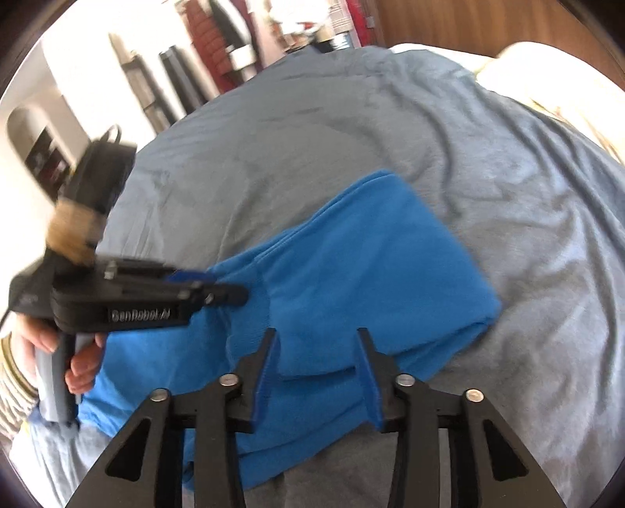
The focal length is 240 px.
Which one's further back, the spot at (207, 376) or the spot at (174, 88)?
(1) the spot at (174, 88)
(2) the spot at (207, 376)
1
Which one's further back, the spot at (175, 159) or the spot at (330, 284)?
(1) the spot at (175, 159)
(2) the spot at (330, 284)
1
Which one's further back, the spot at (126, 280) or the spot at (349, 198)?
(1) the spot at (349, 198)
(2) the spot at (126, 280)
1
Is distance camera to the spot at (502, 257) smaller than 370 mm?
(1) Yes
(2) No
1
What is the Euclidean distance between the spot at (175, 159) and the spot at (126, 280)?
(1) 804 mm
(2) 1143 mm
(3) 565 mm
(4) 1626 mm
3
